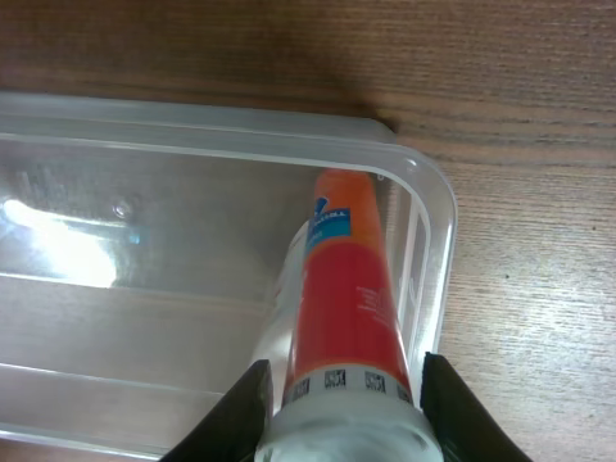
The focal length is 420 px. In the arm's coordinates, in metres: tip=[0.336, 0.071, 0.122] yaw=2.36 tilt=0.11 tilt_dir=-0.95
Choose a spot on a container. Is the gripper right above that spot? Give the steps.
Container: pixel (117, 209)
Going straight down, the gripper lands at: (360, 196)
Gap right in the image ≈ -0.137 m
Gap up in the image ≈ -0.014 m
Image right, in the arm's axes = (cos(yaw), sin(yaw)) = (cos(2.36), sin(2.36)) = (-0.710, 0.704)
Image up, in the arm's axes = (-sin(yaw), cos(yaw)) = (-0.704, -0.710)
Move = gap right × image right + gap up × image up = -0.137 × (-0.710, 0.704) + (-0.014) × (-0.704, -0.710) = (0.107, -0.087) m
Target = tip + move = (0.336, 0.071) + (0.107, -0.087) = (0.443, -0.016) m
Distance to move = √(0.107² + (-0.087)²) = 0.138 m
Lined up (within 0.02 m)? 0.138 ≥ 0.02, so no
